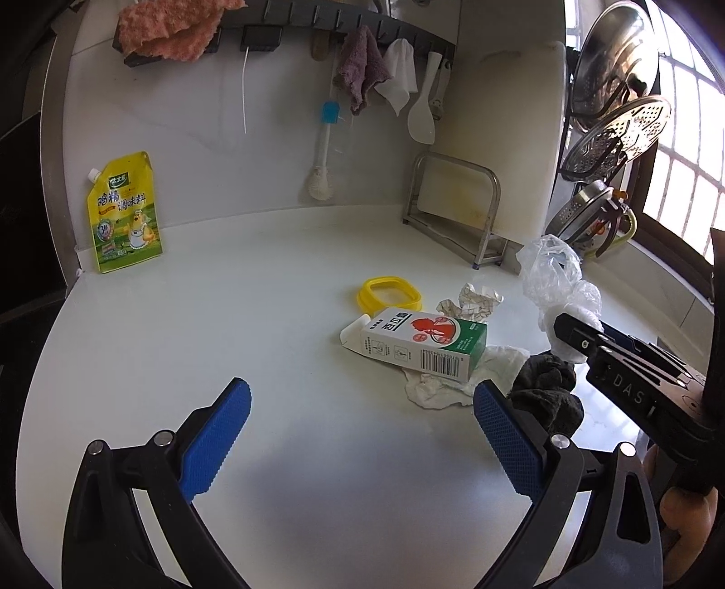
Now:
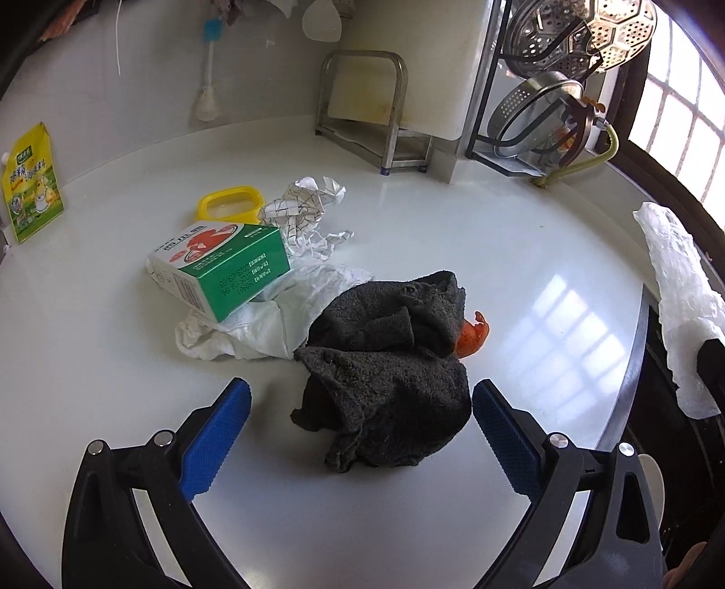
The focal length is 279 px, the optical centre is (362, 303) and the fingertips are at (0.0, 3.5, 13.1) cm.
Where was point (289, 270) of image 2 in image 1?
[484, 349]
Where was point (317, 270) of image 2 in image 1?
[502, 350]
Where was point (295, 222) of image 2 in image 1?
[475, 317]
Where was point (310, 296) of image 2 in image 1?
[509, 365]
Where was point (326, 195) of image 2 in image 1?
[495, 301]
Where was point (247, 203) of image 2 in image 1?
[394, 290]
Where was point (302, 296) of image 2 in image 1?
[504, 365]
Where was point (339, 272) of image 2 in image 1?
[518, 351]
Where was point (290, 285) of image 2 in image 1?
[490, 358]
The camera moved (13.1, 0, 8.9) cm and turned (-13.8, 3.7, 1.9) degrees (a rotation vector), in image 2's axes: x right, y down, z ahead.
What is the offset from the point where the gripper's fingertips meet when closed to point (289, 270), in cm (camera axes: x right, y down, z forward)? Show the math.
Match in image 1: (484, 349)
Lens distortion: too large to triangulate
Depth by eye ≈ 14.7 cm
Right of the camera ≈ -4.0 cm
Down from the camera ≈ -1.8 cm
From the fingertips = (right, down, depth) - fingertips = (-4.0, -1.8, 14.7) - (0.0, 3.5, 13.1) = (-4.0, -5.3, 1.6) cm
Between the fingers? no
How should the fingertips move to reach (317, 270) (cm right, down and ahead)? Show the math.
Match in image 1: (502, 350)
Lens distortion: too large to triangulate
Depth by eye ≈ 14.7 cm
Right of the camera = (x - centre x) * depth / focal length = (317 - 362) * 14.7 / 279 = -2.4 cm
Down from the camera = (y - centre y) * depth / focal length = (270 - 303) * 14.7 / 279 = -1.7 cm
From the fingertips = (right, down, depth) - fingertips = (-2.4, -1.7, 14.7) - (0.0, 3.5, 13.1) = (-2.4, -5.2, 1.6) cm
Between the fingers? no
